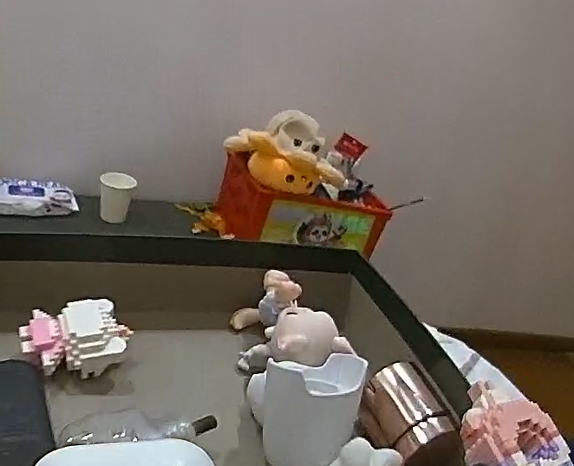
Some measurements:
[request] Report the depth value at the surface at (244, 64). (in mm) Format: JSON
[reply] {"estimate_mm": 1139}
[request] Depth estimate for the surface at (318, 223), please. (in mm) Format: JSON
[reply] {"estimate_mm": 1109}
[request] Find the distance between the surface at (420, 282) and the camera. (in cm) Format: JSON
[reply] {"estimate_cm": 168.9}
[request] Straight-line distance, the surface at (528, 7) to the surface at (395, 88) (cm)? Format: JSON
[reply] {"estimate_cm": 52.8}
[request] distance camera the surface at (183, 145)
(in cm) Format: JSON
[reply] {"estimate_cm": 117.6}
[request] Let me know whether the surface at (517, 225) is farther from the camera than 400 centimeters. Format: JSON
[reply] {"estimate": false}
